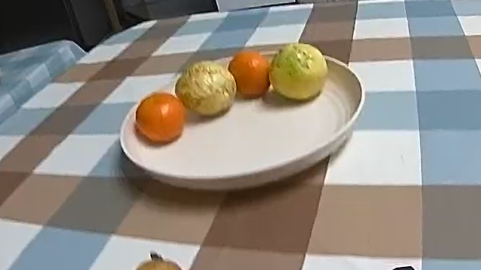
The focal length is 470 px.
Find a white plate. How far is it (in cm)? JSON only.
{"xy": [263, 141], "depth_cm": 35.7}
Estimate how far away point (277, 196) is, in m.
0.302
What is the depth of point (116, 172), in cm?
38.0
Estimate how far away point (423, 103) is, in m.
0.346
